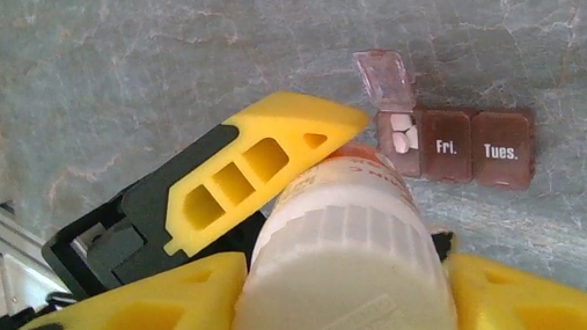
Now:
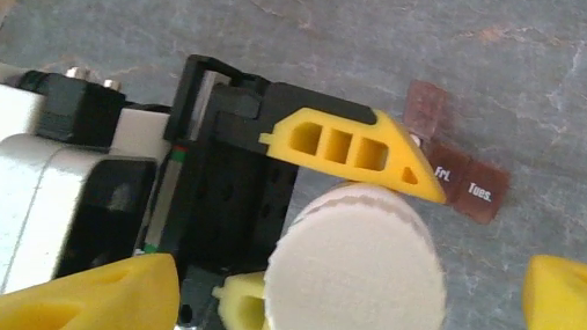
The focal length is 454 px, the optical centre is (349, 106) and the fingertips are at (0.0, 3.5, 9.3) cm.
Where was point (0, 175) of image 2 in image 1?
out of view
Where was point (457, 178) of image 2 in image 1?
[466, 146]
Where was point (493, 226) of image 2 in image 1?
[542, 180]
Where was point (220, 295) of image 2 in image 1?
out of view
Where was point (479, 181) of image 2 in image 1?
[493, 138]
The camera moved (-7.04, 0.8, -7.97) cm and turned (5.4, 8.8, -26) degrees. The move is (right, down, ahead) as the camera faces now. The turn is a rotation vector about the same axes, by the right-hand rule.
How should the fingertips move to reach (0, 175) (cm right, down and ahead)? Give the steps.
Same point in image 1: out of view, so can't triangulate
Depth ≈ 9.6 cm
Right of the camera = (x - centre x) × depth / focal length = (0 - 349) × 9.6 / 454 = -7.4 cm
Down from the camera = (y - centre y) × depth / focal length = (175 - 106) × 9.6 / 454 = 1.5 cm
From the fingertips = (right, down, depth) - fingertips = (-7.4, 1.5, 9.6) - (0.0, 3.5, 9.3) = (-7.4, -2.0, 0.3) cm
Between the fingers? no
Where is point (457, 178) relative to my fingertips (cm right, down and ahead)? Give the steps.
Same point in image 1: (466, 146)
Lens distortion: small
Without the rotation = (466, 146) rotated by (-5.4, -8.8, 26) degrees = (359, 219)
Parallax in x = 359 - 457 = -98 px
Pixels from centre = 359 - 349 = 10 px
Depth = (focal length × move right - pixels from centre × move ahead) / parallax = (454 × (-7.04) - 10 × (-7.97)) / (-98) = (-3196.16 - (-79.7)) / (-98) = -3116.46 / (-98) = 31.8 cm
Right of the camera = (x - centre x) × depth / focal length = (457 - 349) × 31.8 / 454 = 7.6 cm
Down from the camera = (y - centre y) × depth / focal length = (178 - 106) × 31.8 / 454 = 5.0 cm
From the fingertips = (right, down, depth) - fingertips = (7.6, 5.0, 31.8) - (0.0, 3.5, 9.3) = (7.6, 1.5, 22.5) cm
Between the fingers? no
